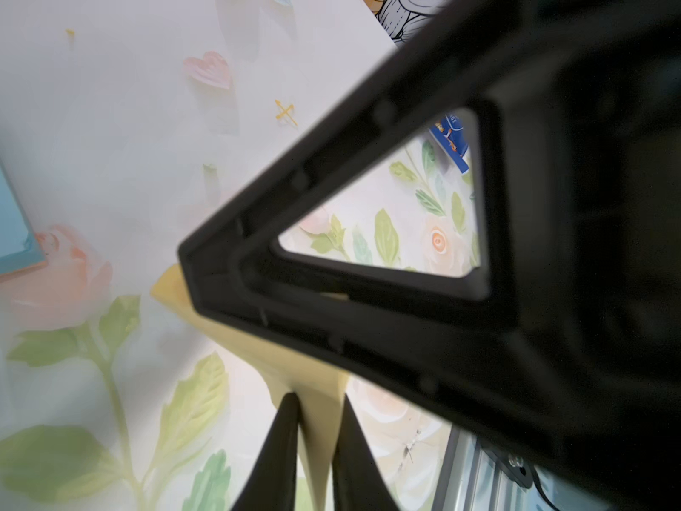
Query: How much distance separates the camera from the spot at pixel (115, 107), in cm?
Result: 17.3
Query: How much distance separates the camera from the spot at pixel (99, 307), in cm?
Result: 14.2
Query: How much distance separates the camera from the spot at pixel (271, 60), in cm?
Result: 26.4
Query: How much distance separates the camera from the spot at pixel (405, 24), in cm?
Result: 45.6
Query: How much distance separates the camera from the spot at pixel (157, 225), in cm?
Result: 16.9
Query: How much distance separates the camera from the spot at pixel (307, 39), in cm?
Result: 30.3
